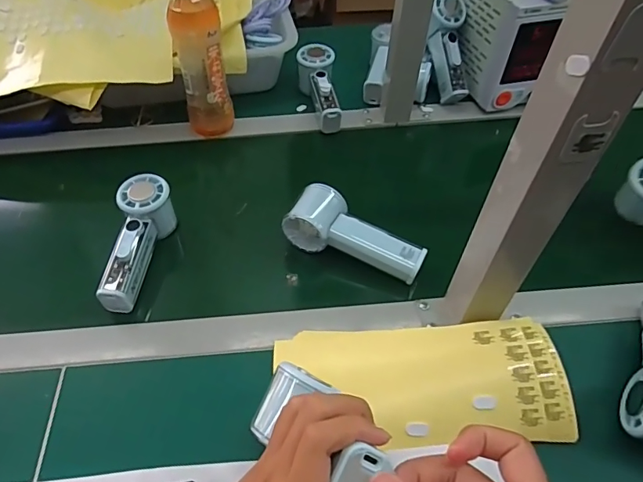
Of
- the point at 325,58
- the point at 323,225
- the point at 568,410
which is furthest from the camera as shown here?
the point at 325,58

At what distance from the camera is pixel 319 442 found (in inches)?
9.27

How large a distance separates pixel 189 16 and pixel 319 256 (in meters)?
0.32

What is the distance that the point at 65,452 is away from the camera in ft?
1.19

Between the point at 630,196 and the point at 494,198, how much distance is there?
261mm

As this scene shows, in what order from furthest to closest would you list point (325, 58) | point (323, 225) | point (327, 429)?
1. point (325, 58)
2. point (323, 225)
3. point (327, 429)

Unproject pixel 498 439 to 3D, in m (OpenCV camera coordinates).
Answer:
(0.092, 0.104, 0.245)

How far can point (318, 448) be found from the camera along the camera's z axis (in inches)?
9.22

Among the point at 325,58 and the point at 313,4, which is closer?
the point at 325,58

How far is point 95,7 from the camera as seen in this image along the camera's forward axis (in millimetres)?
648

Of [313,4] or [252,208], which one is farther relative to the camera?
[313,4]

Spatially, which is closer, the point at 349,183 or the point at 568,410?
the point at 568,410

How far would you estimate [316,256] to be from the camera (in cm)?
52.2

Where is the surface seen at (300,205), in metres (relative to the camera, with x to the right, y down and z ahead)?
(-0.025, -0.040, 0.503)

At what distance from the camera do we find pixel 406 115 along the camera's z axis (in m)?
0.66

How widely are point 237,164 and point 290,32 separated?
217 millimetres

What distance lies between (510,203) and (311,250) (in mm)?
224

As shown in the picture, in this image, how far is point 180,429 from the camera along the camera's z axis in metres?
0.39

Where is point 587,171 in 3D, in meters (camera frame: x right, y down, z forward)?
(0.171, -0.045, 0.309)

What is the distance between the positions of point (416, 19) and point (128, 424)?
54.7 centimetres

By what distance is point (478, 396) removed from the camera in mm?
382

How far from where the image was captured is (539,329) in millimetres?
422

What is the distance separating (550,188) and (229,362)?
11.85 inches
